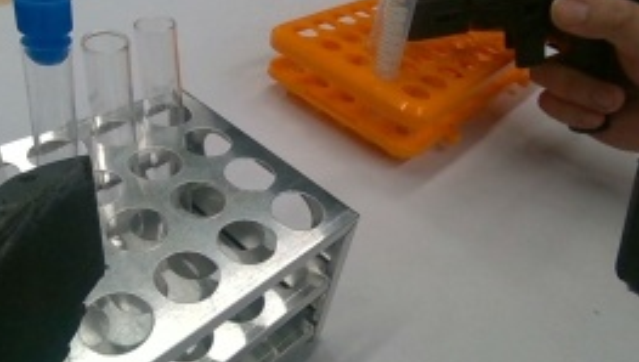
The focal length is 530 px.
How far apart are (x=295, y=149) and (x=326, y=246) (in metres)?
0.160

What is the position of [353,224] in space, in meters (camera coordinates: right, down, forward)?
(0.012, 0.015, 0.187)

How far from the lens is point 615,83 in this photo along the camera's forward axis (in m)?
0.322

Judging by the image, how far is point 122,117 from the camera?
0.186m

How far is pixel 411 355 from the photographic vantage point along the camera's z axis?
0.236 m

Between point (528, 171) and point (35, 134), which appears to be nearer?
point (35, 134)

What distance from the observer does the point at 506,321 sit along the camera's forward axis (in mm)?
262

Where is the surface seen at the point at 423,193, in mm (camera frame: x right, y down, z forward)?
(64, 7, 326)

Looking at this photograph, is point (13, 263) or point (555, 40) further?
point (555, 40)

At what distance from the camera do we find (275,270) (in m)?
0.160

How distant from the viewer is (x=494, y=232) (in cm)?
31.2

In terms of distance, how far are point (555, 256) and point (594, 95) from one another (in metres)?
0.101

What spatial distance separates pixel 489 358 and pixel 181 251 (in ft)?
0.519

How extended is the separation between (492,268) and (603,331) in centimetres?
6.0

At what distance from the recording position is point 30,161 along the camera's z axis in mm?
175

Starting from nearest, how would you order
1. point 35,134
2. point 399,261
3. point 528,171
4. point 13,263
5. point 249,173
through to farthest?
point 13,263 → point 35,134 → point 399,261 → point 249,173 → point 528,171

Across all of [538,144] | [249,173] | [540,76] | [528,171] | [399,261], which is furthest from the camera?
[538,144]

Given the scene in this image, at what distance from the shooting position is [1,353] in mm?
62

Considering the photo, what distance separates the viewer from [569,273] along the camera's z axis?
29.7 cm

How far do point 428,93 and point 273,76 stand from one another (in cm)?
10.9

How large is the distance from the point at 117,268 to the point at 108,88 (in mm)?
63

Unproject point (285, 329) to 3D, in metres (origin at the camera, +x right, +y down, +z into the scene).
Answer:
(-0.014, 0.059, 0.212)

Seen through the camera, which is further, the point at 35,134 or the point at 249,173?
the point at 249,173
